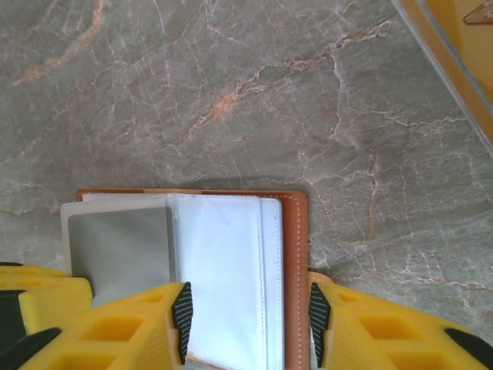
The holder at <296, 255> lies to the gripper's right.
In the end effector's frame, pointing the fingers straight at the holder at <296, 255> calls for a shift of 0.023 m right and 0.025 m down.
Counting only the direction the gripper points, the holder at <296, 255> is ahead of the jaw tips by 0.050 m.
